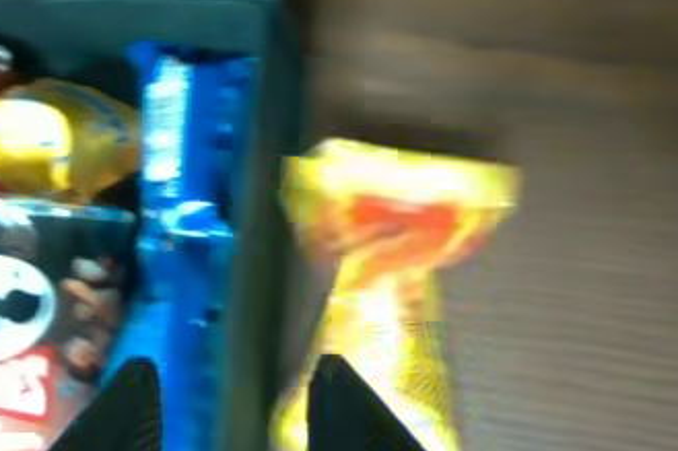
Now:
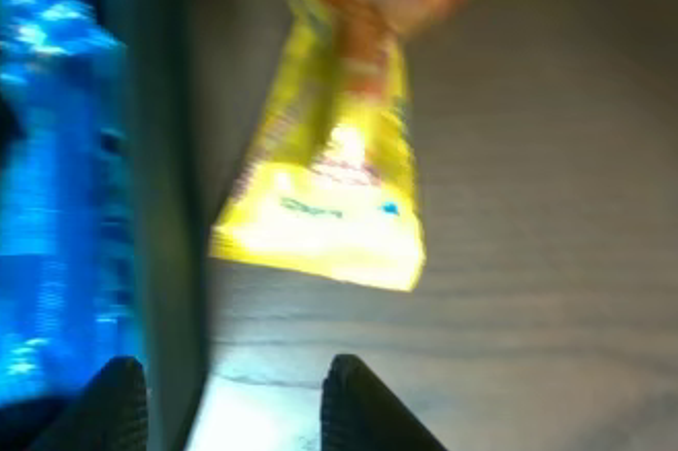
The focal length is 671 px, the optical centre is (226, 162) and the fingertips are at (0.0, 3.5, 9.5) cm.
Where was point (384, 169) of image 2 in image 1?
[417, 390]
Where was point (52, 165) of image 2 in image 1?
[165, 327]
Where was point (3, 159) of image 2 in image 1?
[129, 311]
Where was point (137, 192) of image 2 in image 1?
[227, 360]
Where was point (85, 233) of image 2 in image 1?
[183, 386]
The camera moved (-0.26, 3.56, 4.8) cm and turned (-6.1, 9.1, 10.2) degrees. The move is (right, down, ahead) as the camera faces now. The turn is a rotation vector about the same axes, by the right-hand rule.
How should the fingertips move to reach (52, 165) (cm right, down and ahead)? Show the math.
Same point in image 1: (165, 327)
Lens distortion: small
Corrected for the turn = (165, 327) rotated by (6.1, -9.1, -10.2) degrees = (82, 274)
Disparity in y = 274 - 165 = 109 px
Pixels from centre = 274 - 162 = 112 px
Depth = (focal length · move down - pixels from centre · move ahead) / disparity = (671 · 3.56 - 112 · 4.8) / 109 = (2388.76 - 537.6) / 109 = 1851.16 / 109 = 17.0 cm
Right of the camera = (x - centre x) · depth / focal length = (52 - 226) · 17.0 / 671 = -4.4 cm
Down from the camera = (y - centre y) · depth / focal length = (165 - 162) · 17.0 / 671 = 0.1 cm
Offset = (right, down, depth) - fingertips = (-4.4, 0.1, 17.0) - (0.0, 3.5, 9.5) = (-4.4, -3.4, 7.5) cm
Between the fingers? no
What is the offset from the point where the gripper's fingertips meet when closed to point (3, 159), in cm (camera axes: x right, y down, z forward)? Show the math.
Same point in image 1: (129, 311)
Lens distortion: small
Corrected for the turn = (129, 311) rotated by (6.1, -9.1, -10.2) degrees = (43, 266)
Disparity in y = 266 - 159 = 107 px
Pixels from centre = 266 - 162 = 104 px
Depth = (focal length · move down - pixels from centre · move ahead) / disparity = (671 · 3.56 - 104 · 4.8) / 107 = (2388.76 - 499.2) / 107 = 1889.56 / 107 = 17.7 cm
Right of the camera = (x - centre x) · depth / focal length = (3 - 226) · 17.7 / 671 = -5.9 cm
Down from the camera = (y - centre y) · depth / focal length = (159 - 162) · 17.7 / 671 = -0.1 cm
Offset = (right, down, depth) - fingertips = (-5.9, -0.1, 17.7) - (0.0, 3.5, 9.5) = (-5.9, -3.6, 8.2) cm
Between the fingers? no
